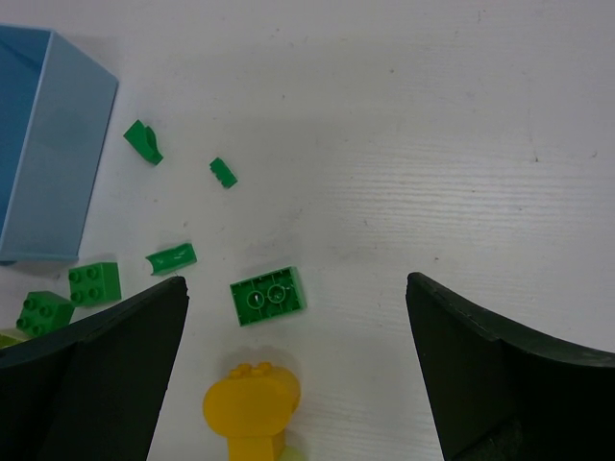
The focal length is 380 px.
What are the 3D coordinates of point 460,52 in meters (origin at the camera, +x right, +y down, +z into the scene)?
(0.115, -0.137, 0.286)

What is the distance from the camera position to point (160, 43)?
0.331 m

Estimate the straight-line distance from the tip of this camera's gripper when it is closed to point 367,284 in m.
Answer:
0.142

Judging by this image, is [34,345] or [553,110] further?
[553,110]

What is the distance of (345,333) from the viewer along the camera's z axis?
28.0cm

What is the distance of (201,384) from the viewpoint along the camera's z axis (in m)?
0.295

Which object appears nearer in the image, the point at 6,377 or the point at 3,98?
the point at 6,377

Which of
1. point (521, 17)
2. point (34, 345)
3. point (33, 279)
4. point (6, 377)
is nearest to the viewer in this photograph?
point (6, 377)

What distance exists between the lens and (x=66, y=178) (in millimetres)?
297

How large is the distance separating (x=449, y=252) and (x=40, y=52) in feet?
1.170

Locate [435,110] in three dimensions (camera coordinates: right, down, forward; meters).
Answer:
(0.095, -0.092, 0.285)

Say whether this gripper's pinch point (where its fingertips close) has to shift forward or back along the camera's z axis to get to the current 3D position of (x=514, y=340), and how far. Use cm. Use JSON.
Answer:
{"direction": "back", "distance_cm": 6.8}

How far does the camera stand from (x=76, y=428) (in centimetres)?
7.8

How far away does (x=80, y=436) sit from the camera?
0.261ft

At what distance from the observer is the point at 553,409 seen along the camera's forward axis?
6.0 cm

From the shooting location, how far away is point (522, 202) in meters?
0.268

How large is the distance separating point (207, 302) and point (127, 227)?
96mm

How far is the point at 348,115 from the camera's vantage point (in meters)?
0.296

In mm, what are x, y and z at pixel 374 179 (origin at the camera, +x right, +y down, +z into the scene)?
(49, -41, 288)

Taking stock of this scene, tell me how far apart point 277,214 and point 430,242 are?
0.117m

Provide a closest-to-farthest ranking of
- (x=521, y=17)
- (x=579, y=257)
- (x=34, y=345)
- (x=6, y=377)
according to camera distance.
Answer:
(x=6, y=377)
(x=34, y=345)
(x=579, y=257)
(x=521, y=17)

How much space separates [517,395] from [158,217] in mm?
299

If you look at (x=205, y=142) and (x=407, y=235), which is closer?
(x=407, y=235)

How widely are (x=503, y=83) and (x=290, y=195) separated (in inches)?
7.04

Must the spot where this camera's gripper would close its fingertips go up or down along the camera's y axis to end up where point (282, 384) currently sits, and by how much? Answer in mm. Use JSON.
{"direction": "down", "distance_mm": 83}

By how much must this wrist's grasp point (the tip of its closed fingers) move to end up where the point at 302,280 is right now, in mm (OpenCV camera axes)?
(0, 17, 140)
